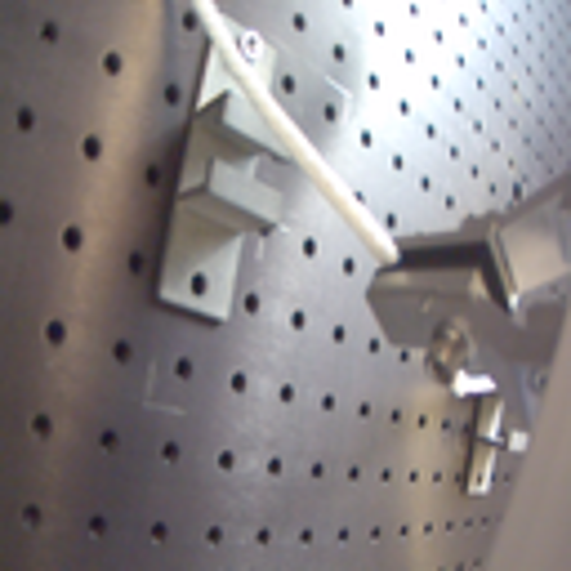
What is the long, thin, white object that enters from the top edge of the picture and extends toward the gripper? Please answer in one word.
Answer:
Rod
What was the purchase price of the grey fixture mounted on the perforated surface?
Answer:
Cannot tell from the photo.
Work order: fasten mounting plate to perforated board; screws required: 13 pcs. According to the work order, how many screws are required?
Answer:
The work order requires 13 screws.
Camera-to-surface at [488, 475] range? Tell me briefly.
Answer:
294 millimeters.
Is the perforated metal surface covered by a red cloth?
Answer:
No, the perforated metal surface is not covered by a red cloth.
